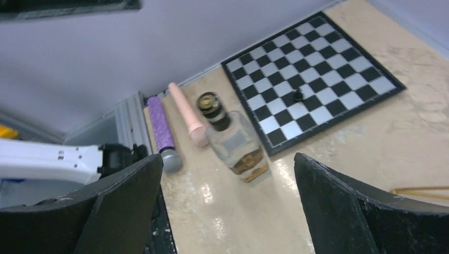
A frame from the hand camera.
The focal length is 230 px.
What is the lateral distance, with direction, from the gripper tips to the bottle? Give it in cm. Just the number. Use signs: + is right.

0.6

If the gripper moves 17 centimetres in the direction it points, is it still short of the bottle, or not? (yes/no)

no

